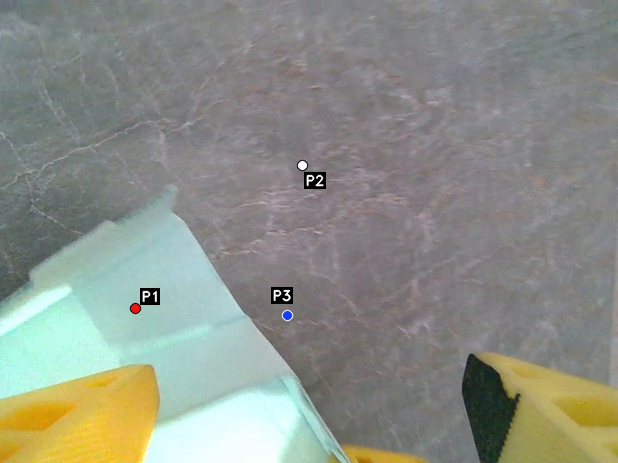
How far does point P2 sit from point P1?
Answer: roughly 10.7 cm
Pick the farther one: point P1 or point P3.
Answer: point P3
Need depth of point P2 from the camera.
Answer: roughly 19.9 cm
